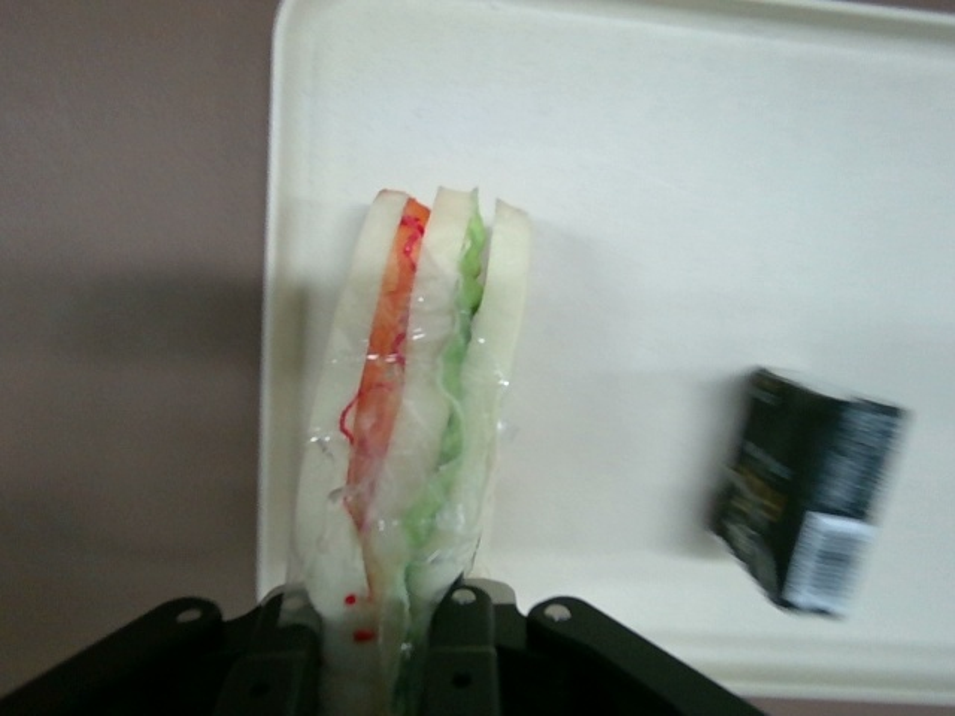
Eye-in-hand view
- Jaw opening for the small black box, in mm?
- That'd be about 54 mm.
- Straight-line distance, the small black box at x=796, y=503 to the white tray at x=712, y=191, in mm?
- About 116 mm apart.
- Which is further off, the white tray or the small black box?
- It would be the white tray.
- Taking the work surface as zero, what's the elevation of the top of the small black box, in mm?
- It reaches 65 mm.
